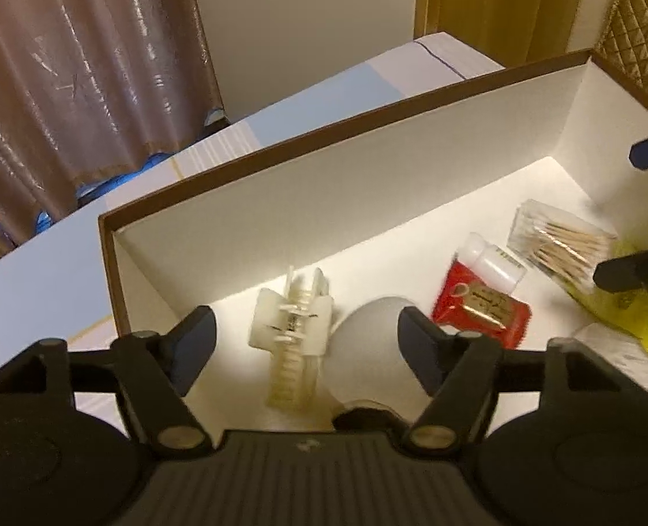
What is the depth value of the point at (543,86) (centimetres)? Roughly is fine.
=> 25 centimetres
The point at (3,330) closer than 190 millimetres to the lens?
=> Nope
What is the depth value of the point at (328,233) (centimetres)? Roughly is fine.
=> 28 centimetres
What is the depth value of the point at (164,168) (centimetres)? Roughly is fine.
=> 36 centimetres
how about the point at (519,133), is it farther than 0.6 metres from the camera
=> Nope
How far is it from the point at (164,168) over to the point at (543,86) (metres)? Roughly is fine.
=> 0.32 metres
